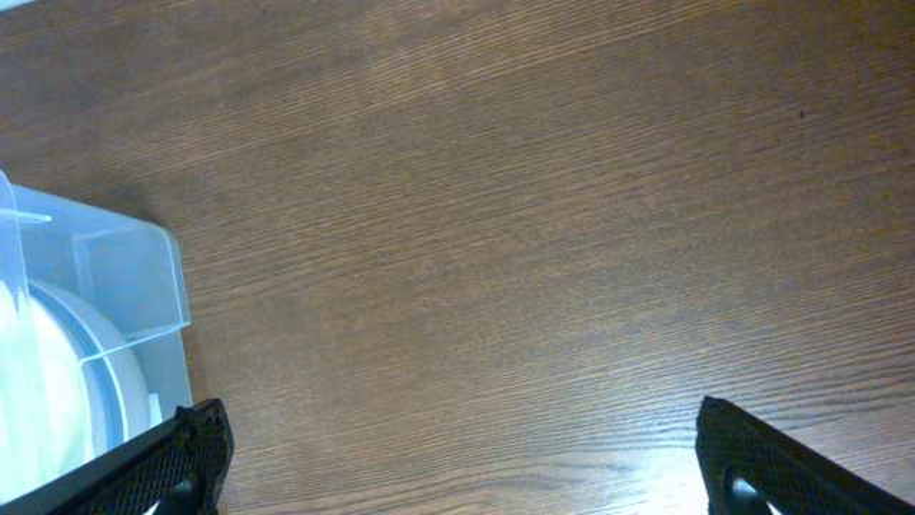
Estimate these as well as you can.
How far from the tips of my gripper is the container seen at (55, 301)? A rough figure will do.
300 mm

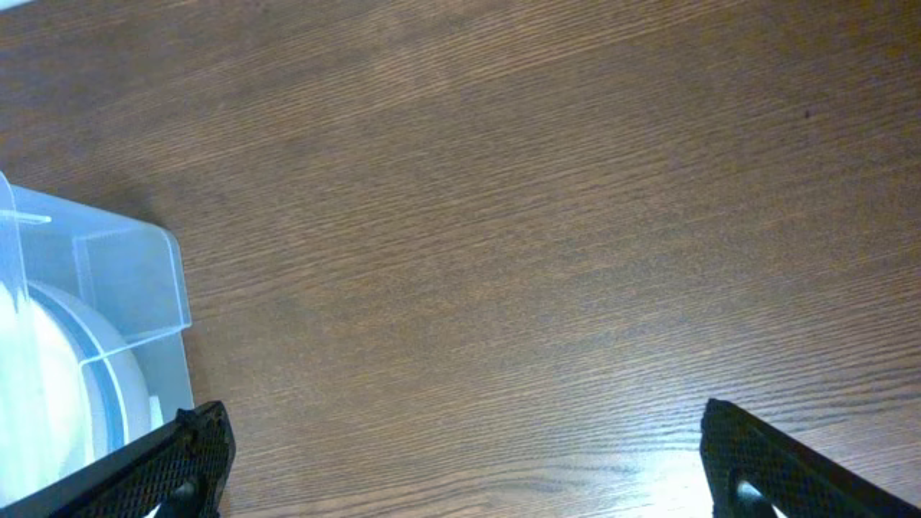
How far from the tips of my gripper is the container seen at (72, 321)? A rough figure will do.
286 mm

